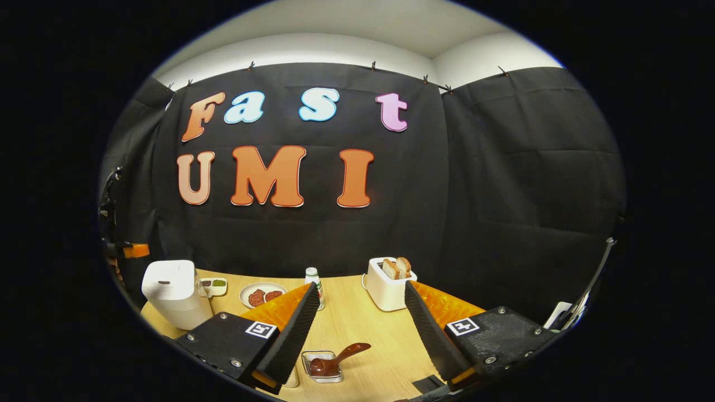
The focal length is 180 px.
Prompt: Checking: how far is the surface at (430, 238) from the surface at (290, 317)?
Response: ~41.8 inches

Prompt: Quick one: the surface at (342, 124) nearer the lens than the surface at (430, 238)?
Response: yes

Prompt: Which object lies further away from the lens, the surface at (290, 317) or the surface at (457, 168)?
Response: the surface at (457, 168)

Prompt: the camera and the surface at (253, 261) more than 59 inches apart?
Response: no

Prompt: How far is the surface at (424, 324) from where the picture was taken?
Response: ~3.3 inches

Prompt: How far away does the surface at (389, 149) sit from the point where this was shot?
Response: ~35.0 inches

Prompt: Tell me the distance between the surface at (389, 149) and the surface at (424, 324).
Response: ~36.1 inches

